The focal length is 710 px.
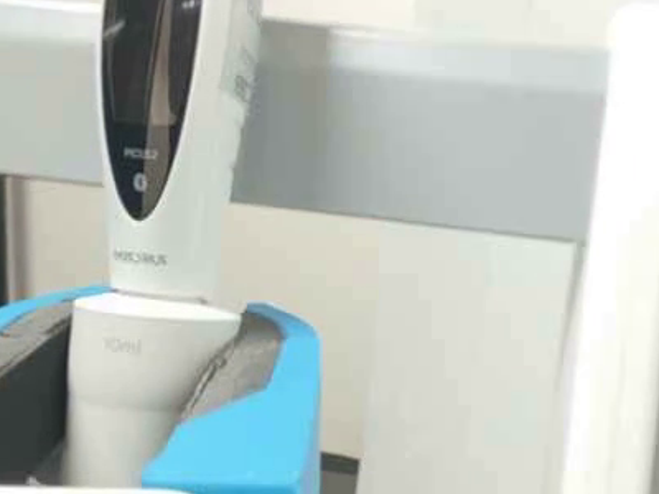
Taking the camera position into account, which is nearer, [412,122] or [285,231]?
[412,122]

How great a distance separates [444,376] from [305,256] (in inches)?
25.19

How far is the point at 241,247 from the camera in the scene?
103.0cm

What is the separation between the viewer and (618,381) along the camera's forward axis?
17.2 centimetres

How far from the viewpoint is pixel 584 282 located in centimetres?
17.9

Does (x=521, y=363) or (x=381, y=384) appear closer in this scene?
(x=521, y=363)

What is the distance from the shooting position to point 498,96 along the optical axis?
18.7 centimetres

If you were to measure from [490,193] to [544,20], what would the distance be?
0.506 ft

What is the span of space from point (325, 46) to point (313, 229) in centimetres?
80.3

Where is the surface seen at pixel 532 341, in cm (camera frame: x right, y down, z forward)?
(8.3, 3.9, 28.8)

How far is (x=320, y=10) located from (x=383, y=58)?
2.589 ft

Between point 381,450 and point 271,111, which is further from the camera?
point 381,450

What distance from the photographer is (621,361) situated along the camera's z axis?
0.563 ft

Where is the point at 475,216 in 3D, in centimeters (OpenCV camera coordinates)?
(3.9, -0.8, 18.9)

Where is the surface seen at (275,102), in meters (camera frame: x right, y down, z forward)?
(-0.014, -0.039, 0.199)

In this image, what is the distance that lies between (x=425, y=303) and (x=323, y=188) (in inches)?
8.86

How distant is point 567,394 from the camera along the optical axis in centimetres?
18.1

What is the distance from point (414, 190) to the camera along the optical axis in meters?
0.192

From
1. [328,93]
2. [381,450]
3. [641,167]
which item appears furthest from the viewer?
[381,450]

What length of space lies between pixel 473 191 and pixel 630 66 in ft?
0.162

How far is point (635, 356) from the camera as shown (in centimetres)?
17.1

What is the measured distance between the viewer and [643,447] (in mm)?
170

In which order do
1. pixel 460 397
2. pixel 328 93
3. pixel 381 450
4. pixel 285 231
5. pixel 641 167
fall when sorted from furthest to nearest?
1. pixel 285 231
2. pixel 381 450
3. pixel 460 397
4. pixel 328 93
5. pixel 641 167
